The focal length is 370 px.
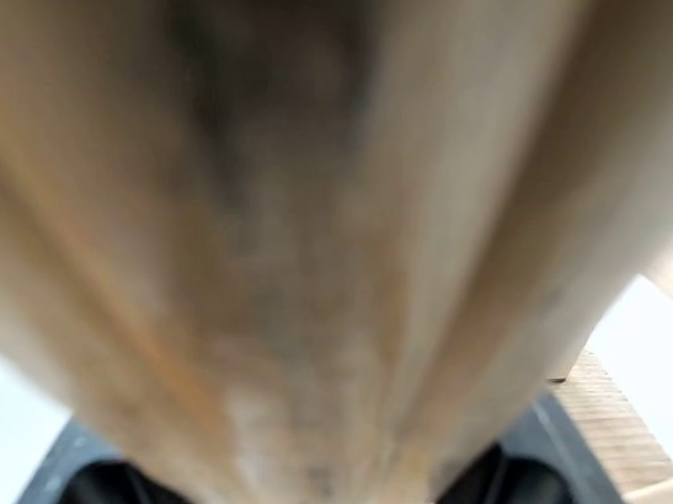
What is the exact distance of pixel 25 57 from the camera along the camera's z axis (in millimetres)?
46

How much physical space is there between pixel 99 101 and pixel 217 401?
46mm

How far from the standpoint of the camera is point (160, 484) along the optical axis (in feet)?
0.193

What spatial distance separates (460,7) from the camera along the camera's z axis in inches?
1.77

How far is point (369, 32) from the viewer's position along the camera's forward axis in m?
0.045

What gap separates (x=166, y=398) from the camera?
0.059 metres

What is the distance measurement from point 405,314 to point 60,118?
0.053 meters

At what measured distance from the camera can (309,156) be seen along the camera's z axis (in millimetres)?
50

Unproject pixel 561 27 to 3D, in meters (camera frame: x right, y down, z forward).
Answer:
(0.027, -0.027, 0.046)

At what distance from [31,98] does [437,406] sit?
2.87 inches

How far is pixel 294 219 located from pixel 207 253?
0.013m

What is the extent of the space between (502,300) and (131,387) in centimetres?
5.9

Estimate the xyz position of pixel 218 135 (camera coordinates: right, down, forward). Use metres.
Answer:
(-0.015, -0.015, 0.049)

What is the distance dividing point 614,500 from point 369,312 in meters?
0.040

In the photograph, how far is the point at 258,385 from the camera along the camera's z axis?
2.30 inches

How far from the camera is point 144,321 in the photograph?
0.181ft

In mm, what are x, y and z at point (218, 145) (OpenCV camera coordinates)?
(-15, -14, 49)

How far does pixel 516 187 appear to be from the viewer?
2.04 inches
